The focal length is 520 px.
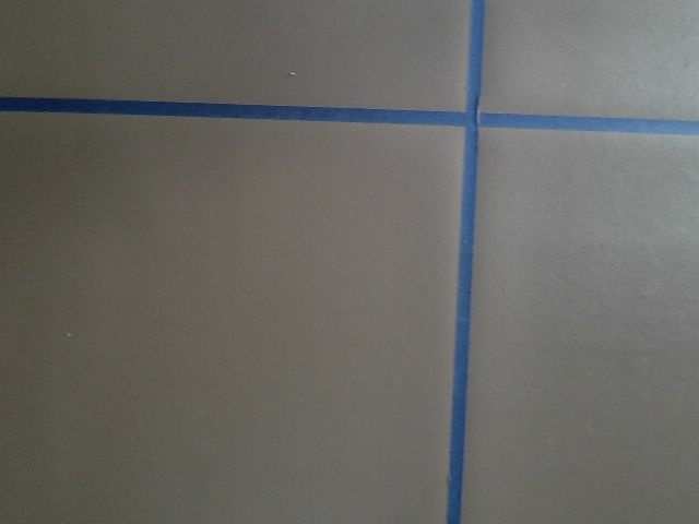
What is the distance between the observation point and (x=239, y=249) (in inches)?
14.47

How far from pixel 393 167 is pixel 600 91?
6.21 inches

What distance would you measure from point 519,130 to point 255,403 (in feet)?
0.891

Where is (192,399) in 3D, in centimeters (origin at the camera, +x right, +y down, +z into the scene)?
(-11.2, 9.1, 36.8)

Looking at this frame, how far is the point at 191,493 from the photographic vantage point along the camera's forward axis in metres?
0.368

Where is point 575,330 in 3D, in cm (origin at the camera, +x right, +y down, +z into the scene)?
(16.2, 4.2, 36.9)

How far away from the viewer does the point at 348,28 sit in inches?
14.46

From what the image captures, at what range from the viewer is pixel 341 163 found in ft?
1.206

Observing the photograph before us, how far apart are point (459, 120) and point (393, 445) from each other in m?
0.238

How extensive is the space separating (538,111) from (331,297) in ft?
0.653

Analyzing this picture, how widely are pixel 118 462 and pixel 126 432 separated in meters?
0.022

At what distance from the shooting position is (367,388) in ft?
1.209

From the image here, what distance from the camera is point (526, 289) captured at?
1.209 feet

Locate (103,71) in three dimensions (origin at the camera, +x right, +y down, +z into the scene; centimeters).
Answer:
(-17.6, -14.3, 36.7)

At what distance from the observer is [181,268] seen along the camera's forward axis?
368 millimetres

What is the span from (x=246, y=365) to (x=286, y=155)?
0.501 ft

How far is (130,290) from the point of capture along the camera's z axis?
1.206 ft

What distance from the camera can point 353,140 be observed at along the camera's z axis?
1.206 feet
